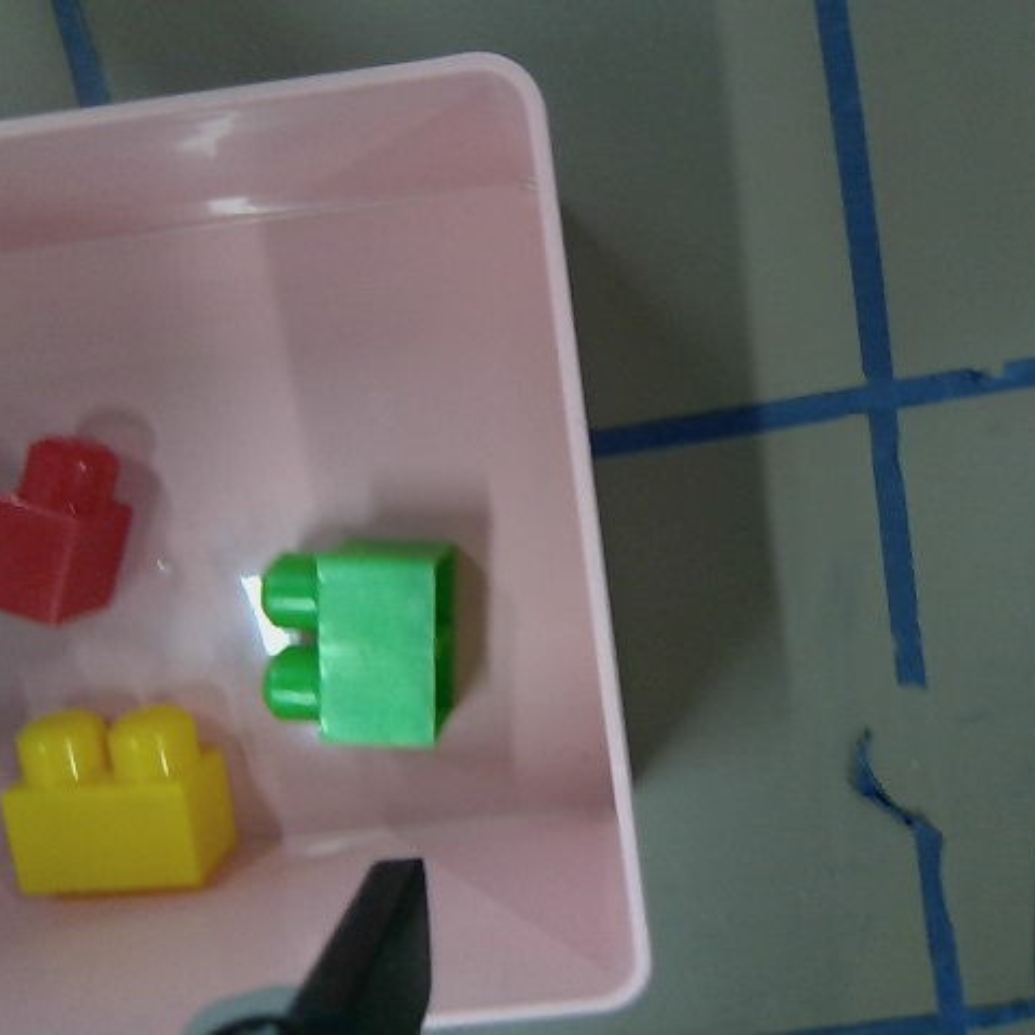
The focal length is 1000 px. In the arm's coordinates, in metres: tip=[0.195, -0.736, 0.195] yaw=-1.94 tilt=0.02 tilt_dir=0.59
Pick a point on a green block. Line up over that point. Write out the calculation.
Green block: at (369, 678)
Where the gripper would land: (700, 627)
Error right in the picture ~ -0.107 m
Error up in the picture ~ -0.007 m
Picture right, in the arm's axes = (cos(yaw), sin(yaw)) = (cos(-1.94), sin(-1.94)) = (-0.361, -0.933)
Picture up, in the arm's axes = (-sin(yaw), cos(yaw)) = (0.933, -0.361)
Move = error right * picture right + error up * picture up = -0.107 * (-0.361, -0.933) + (-0.007) * (0.933, -0.361) = (0.032, 0.102) m
Target = tip + move = (0.195, -0.736) + (0.032, 0.102) = (0.227, -0.634) m
Length of the move = sqrt(0.032**2 + 0.102**2) = 0.107 m
Lined up before moving (within 0.02 m)? 0.107 >= 0.02, so no
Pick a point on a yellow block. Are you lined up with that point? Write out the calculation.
Yellow block: at (123, 807)
Where the gripper would land: (700, 627)
Error right in the picture ~ -0.194 m
Error up in the picture ~ -0.053 m
Picture right, in the arm's axes = (cos(yaw), sin(yaw)) = (cos(-1.94), sin(-1.94)) = (-0.361, -0.933)
Picture up, in the arm's axes = (-sin(yaw), cos(yaw)) = (0.933, -0.361)
Move = error right * picture right + error up * picture up = -0.194 * (-0.361, -0.933) + (-0.053) * (0.933, -0.361) = (0.021, 0.200) m
Target = tip + move = (0.195, -0.736) + (0.021, 0.200) = (0.216, -0.536) m
Length of the move = sqrt(0.021**2 + 0.200**2) = 0.201 m
Lined up (within 0.02 m)? 0.201 >= 0.02, so no
